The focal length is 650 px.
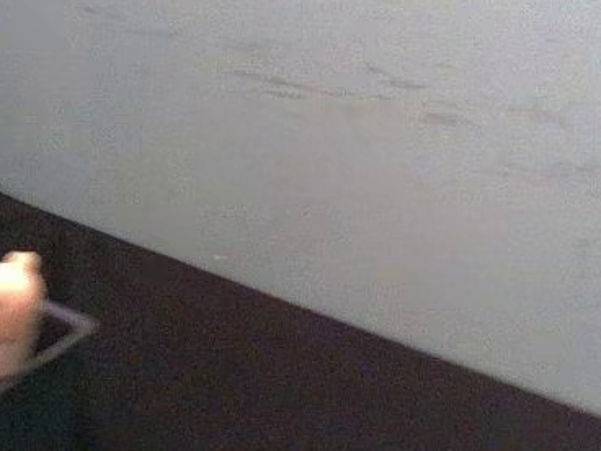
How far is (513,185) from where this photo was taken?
0.42 meters

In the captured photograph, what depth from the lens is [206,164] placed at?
503 millimetres

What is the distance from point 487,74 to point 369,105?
7.8 cm

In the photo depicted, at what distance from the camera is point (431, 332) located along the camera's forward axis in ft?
1.55

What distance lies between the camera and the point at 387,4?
0.42 meters

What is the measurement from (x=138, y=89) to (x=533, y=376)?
0.37m

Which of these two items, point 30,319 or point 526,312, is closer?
point 30,319

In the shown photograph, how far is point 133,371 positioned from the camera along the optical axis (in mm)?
391

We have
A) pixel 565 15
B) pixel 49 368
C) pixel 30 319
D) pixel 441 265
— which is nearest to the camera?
pixel 30 319

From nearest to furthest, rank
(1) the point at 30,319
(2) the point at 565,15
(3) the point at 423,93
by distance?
(1) the point at 30,319 < (2) the point at 565,15 < (3) the point at 423,93

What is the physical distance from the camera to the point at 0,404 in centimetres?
17.7

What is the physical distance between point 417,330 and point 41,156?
0.35 m

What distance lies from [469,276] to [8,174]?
0.41 metres

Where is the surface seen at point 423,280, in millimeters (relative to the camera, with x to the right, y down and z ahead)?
(89, 40, 463)

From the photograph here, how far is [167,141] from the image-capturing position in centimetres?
51.0

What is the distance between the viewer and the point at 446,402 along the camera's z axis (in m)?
0.42

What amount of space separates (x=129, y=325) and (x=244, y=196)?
0.436 ft

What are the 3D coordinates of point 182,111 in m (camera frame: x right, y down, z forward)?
(-0.090, -0.085, 0.497)

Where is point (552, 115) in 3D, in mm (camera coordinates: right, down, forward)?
(154, -67, 399)

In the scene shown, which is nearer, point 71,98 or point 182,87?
point 182,87

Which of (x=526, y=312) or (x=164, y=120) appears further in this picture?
(x=164, y=120)

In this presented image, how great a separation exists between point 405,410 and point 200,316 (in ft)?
0.52

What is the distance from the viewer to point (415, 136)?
1.429 feet
